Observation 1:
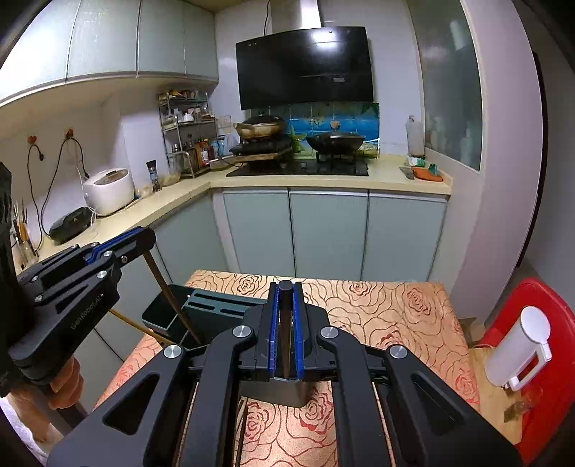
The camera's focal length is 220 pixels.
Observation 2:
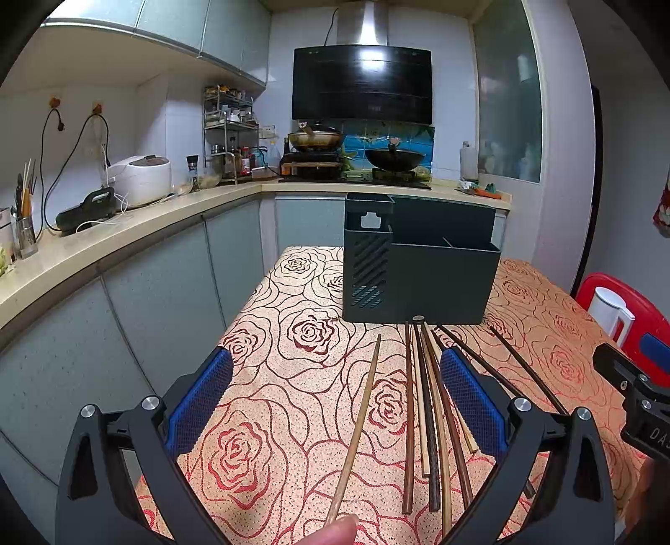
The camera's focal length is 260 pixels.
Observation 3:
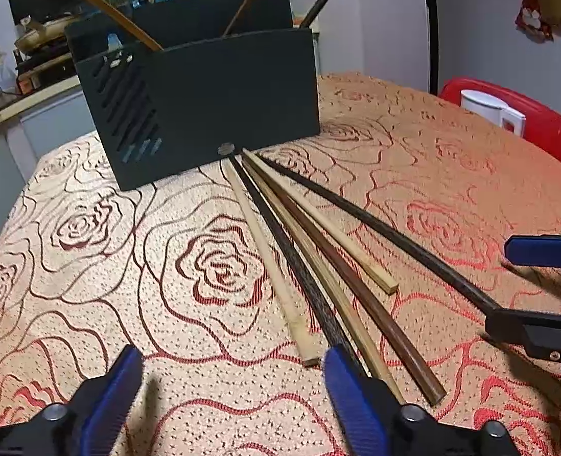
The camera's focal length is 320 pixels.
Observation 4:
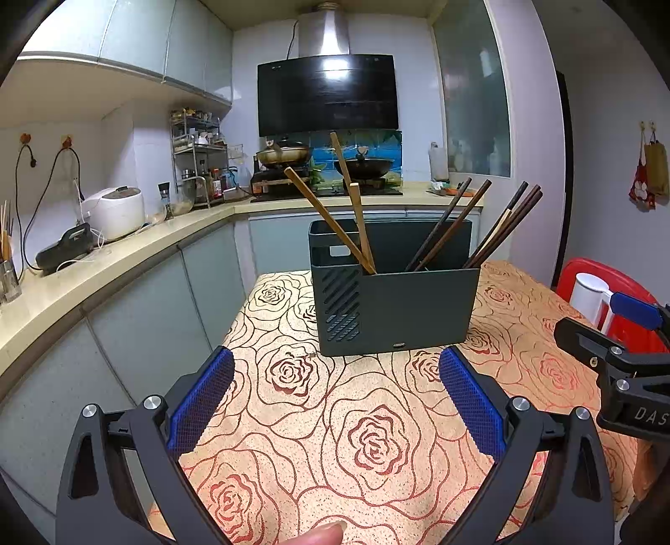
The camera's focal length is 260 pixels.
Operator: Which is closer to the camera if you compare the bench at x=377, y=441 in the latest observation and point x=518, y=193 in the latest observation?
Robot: The bench at x=377, y=441 in the latest observation, I think.
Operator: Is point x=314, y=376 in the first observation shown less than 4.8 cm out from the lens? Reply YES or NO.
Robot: NO
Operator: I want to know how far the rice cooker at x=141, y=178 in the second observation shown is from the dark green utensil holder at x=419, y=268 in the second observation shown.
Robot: I'd say 99.5 cm.
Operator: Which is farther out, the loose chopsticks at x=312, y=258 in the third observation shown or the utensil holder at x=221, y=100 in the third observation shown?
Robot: It would be the utensil holder.
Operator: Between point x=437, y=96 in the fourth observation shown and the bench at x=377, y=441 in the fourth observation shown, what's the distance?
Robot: The distance is about 184.5 cm.
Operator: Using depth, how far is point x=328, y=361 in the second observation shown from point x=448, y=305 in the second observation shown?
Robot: Just about 17.6 cm.
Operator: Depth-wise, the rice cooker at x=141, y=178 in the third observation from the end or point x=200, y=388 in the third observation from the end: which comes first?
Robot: Point x=200, y=388 in the third observation from the end is closer.
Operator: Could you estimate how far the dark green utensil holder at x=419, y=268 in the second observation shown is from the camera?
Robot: Maybe 30.3 cm.
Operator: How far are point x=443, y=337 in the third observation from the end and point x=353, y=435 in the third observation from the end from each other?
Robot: Looks like 18.4 cm.
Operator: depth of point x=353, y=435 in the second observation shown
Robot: 18.9 cm or so.
